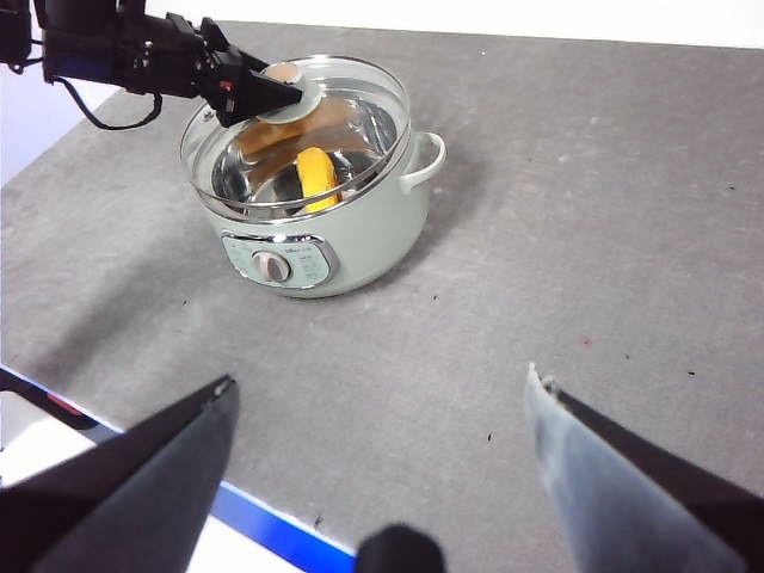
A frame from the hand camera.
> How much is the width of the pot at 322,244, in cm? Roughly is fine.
22cm
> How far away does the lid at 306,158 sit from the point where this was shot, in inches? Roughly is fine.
24in
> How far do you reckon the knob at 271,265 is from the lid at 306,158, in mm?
159mm
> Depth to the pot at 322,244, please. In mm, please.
503mm
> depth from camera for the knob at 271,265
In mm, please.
514mm
